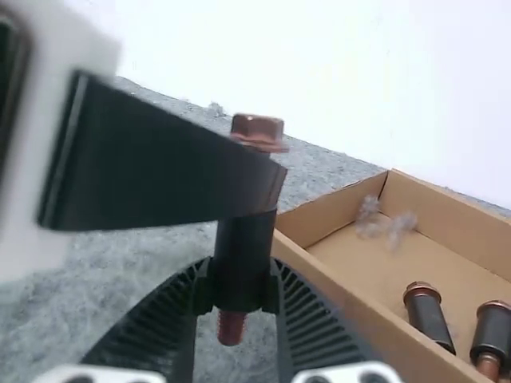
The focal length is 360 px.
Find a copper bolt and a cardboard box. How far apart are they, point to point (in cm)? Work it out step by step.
Copper bolt: at (259, 132), depth ≈ 10.9 cm
Cardboard box: at (458, 249), depth ≈ 27.8 cm
Difference across the image ≈ 16.4 cm
Depth difference = 27.8 − 10.9 = 16.9 cm
Distance = √(difference across the image² + depth difference²) = √(16.4² + 16.9²) = 23.5 cm
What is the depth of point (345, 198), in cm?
28.2
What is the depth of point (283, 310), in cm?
10.2
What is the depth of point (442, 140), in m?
0.389
